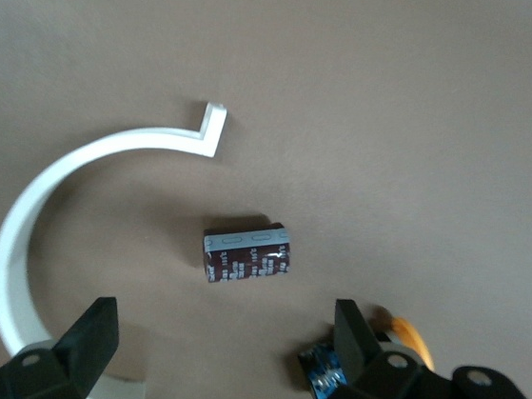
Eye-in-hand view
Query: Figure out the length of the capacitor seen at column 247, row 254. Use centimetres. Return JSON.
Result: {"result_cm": 4.8}
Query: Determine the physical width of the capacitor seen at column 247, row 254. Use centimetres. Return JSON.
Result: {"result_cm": 2.6}
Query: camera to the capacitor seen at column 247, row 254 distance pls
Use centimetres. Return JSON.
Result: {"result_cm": 20.0}
